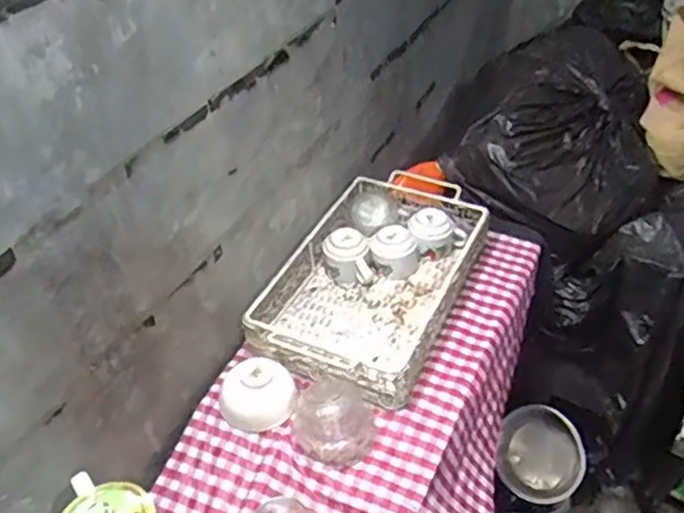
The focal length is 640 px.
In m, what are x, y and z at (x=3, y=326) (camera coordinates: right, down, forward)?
(-0.311, 0.064, 0.596)

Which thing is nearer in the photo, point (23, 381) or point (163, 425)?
point (23, 381)

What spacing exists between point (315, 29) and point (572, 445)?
107.5 cm

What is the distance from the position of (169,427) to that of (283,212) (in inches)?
14.36

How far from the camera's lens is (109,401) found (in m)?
0.765

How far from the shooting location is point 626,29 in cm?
160.9

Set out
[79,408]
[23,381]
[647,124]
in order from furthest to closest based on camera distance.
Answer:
[647,124]
[79,408]
[23,381]

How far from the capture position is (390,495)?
81.7 cm

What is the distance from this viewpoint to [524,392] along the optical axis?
4.865ft

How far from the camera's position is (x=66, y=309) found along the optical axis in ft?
2.182

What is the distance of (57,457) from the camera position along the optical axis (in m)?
0.721

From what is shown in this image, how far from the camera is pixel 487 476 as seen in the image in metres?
0.932

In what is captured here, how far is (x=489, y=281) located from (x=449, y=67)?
2.151ft

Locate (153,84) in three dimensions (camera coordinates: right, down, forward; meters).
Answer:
(-0.202, -0.183, 0.690)

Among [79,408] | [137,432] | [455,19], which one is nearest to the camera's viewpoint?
[79,408]

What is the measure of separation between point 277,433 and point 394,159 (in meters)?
0.712

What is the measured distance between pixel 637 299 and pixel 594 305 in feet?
0.260

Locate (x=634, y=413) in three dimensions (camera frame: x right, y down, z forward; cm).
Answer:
(59.0, 31.6, 129.3)

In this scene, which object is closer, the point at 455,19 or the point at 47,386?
the point at 47,386

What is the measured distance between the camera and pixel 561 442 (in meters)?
1.489

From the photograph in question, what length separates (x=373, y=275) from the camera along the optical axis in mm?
1105

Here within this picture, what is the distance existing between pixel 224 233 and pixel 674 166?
0.946m

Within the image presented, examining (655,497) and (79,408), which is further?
(655,497)
